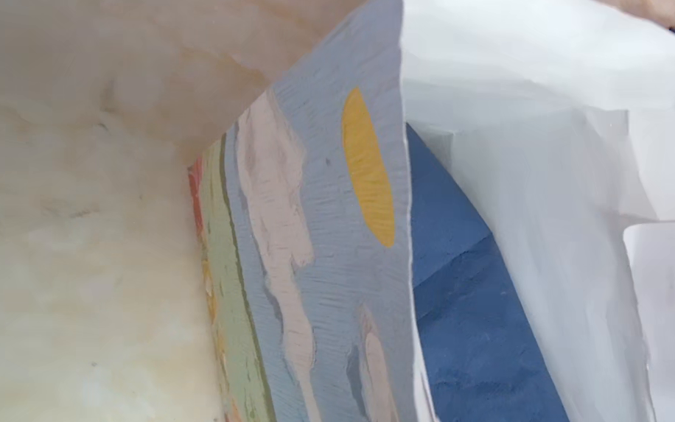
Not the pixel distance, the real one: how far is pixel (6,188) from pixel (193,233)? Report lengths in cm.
9.1 cm
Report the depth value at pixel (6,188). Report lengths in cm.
29.7 cm
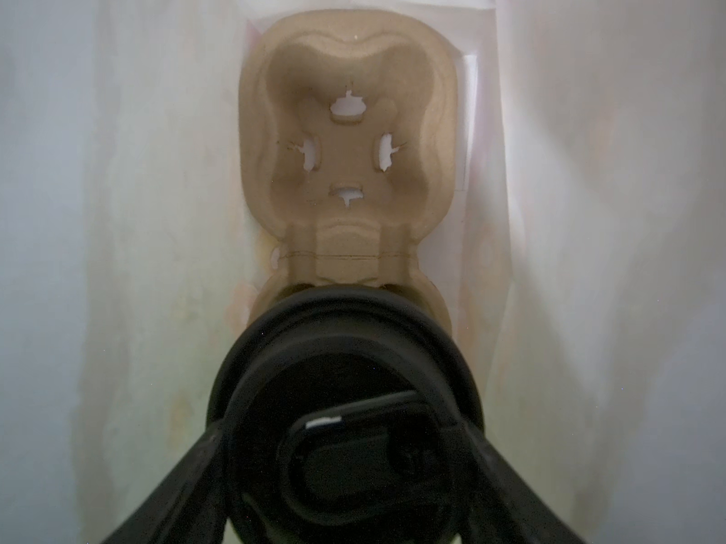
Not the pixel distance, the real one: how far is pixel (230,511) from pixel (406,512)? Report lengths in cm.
4.3 cm
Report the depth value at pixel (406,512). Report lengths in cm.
7.9 cm
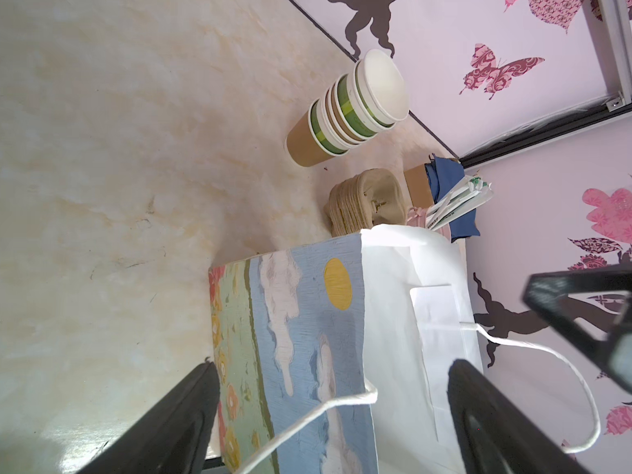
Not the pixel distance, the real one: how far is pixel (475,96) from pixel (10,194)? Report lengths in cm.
93.2 cm
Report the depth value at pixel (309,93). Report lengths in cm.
51.7 cm
